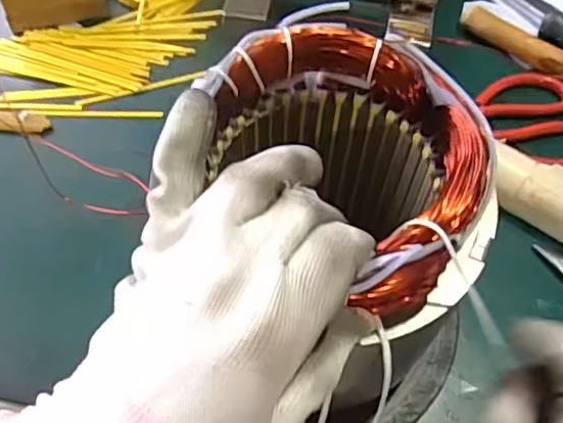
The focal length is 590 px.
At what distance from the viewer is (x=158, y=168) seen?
0.691 feet

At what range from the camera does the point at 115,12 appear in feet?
1.796

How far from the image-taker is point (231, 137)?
0.291 meters

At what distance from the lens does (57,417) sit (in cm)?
18.6

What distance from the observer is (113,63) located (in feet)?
1.685

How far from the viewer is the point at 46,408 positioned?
191mm

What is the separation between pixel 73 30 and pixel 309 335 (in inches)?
16.99

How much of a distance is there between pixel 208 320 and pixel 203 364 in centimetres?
1.4

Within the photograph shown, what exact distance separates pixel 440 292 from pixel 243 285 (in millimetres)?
101

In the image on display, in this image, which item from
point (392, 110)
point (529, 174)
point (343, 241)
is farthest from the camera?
point (529, 174)

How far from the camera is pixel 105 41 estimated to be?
1.711 ft

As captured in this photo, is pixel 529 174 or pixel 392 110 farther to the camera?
pixel 529 174

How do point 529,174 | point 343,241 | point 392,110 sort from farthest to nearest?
point 529,174 → point 392,110 → point 343,241

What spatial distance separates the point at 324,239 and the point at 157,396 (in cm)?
7.5

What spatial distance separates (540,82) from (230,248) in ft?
1.260

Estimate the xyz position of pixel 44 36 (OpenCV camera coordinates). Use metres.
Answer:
(-0.203, -0.148, 0.524)

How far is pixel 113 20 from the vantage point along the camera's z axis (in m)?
0.536

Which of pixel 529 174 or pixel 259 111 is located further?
pixel 529 174

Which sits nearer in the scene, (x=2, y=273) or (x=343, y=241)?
(x=343, y=241)

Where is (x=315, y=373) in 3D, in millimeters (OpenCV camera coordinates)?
(12, 58, 206)

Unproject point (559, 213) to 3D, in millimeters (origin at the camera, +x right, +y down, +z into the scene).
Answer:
(192, 2, 414)

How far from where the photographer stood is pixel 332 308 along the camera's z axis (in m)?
0.195
